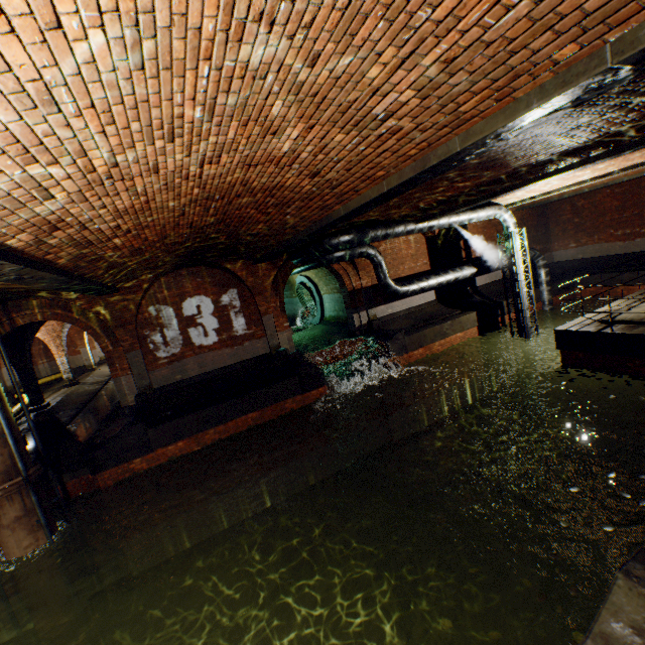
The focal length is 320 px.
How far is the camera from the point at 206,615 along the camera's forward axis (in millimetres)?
9000

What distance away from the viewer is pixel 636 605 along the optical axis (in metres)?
2.65

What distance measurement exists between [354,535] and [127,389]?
927 centimetres

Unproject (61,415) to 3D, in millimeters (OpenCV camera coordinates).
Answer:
(-11398, 4078, 14109)

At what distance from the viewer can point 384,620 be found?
317 inches

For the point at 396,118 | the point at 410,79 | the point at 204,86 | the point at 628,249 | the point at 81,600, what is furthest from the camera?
the point at 628,249

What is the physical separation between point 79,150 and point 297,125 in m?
1.75

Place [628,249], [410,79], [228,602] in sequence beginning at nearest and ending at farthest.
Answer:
[410,79], [228,602], [628,249]

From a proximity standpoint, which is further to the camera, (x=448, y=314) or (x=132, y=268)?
(x=448, y=314)

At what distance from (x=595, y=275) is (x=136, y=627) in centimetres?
2438

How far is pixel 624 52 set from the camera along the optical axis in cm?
206

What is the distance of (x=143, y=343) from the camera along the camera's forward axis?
11.8 meters

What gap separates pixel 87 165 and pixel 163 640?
11647 mm

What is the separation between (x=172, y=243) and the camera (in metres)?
6.97

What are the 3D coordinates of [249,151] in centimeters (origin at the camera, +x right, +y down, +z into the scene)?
(-74, -174, 329)

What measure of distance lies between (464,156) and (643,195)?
20.5 meters

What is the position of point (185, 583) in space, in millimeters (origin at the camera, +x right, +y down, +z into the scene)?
(-4158, 7933, 9820)

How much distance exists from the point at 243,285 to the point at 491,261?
11554mm

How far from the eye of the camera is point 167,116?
2.36m

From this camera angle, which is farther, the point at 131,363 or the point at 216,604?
the point at 131,363

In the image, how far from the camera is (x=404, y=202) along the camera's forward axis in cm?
869

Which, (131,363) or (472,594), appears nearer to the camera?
(472,594)

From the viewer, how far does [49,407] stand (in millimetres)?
14867
